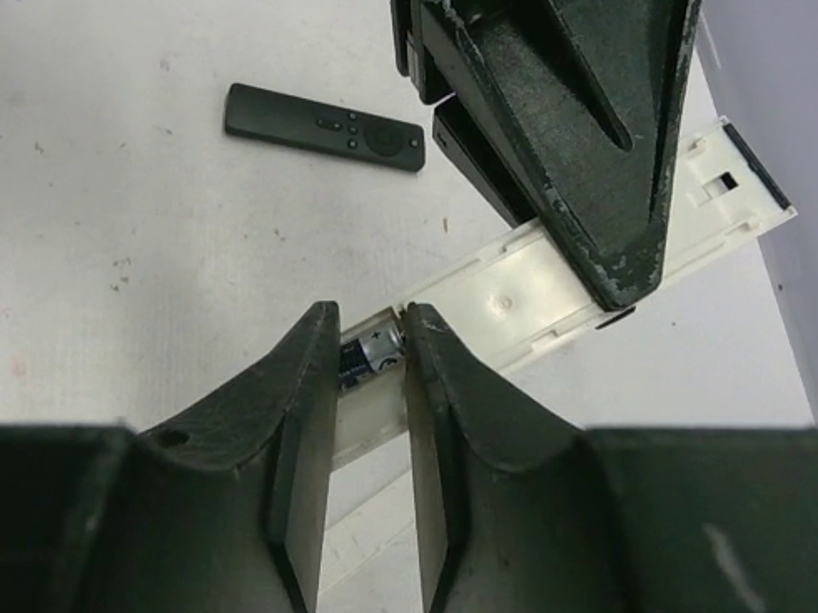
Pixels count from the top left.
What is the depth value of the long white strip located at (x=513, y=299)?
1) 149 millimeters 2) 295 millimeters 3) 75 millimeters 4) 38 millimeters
1
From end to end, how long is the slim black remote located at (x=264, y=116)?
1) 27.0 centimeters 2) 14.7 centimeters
2
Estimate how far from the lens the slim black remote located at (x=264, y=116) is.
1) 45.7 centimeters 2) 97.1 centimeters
1
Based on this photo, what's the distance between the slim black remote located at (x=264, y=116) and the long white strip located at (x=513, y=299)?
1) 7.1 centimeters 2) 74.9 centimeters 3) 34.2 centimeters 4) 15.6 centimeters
3
